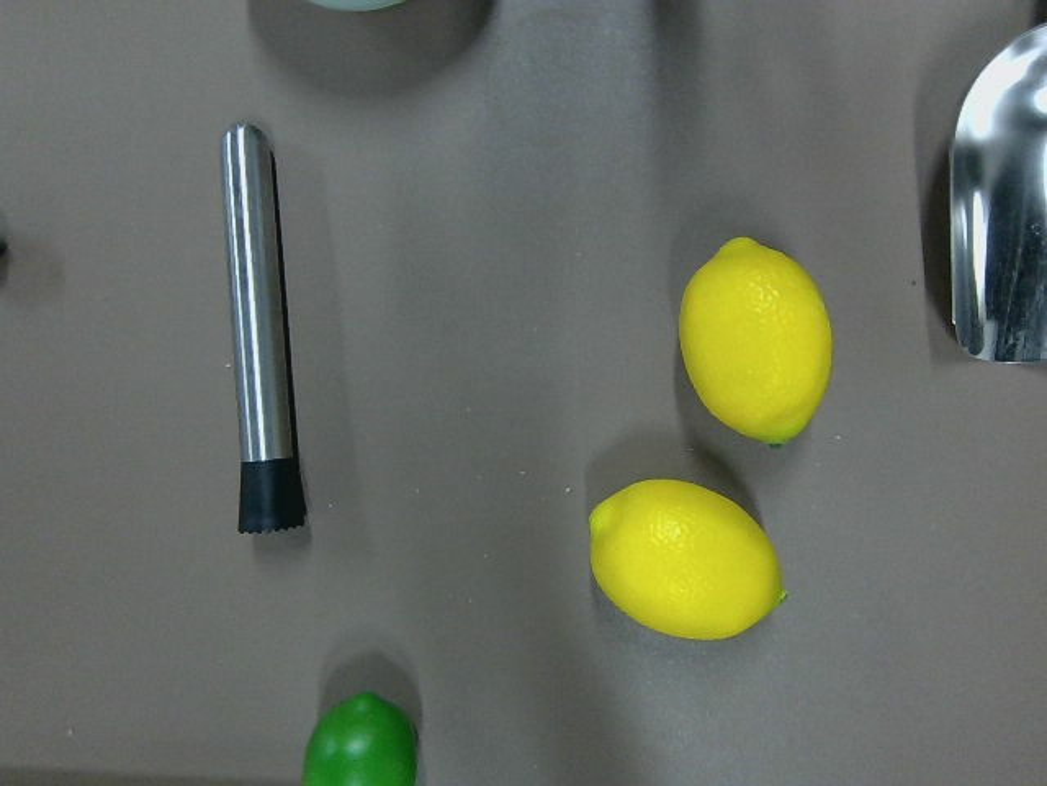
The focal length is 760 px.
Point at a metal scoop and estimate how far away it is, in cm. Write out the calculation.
Pixel: (998, 162)
Edge pixels: (998, 54), (998, 361)
Apparent size = 361 − 54 = 307 px
True size ≈ 13.7 cm
Distance from the camera = focal length × true size / apparent size = 760 × 13.7 / 307 = 33.9 cm
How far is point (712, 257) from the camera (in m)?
0.342
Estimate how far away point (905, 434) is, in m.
0.366
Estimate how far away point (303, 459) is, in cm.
39.6
